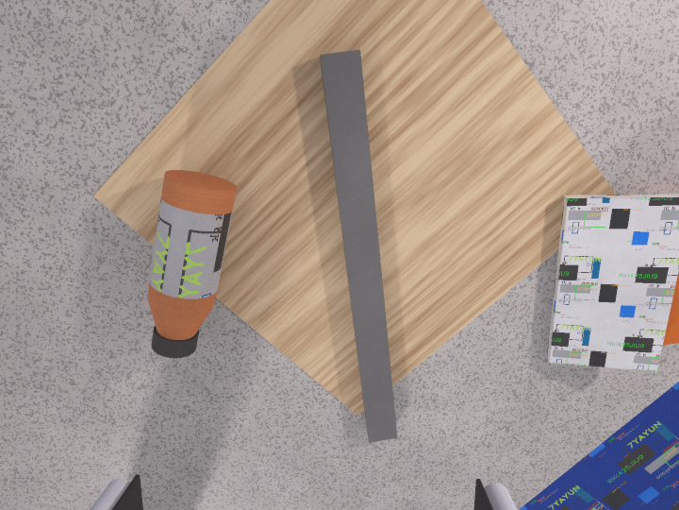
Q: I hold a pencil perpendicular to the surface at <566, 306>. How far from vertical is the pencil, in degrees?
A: 19
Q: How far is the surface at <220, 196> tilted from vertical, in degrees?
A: 46
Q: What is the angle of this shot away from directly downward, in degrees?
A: 20
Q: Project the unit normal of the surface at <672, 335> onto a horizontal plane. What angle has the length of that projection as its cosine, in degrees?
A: 90
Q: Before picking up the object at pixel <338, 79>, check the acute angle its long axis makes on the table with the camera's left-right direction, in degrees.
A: 83
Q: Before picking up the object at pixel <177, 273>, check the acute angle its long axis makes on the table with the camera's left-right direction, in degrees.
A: 75
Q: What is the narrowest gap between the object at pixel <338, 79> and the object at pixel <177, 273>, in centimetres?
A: 6.4
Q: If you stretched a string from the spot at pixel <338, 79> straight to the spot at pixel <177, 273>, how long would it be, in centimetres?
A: 15.4
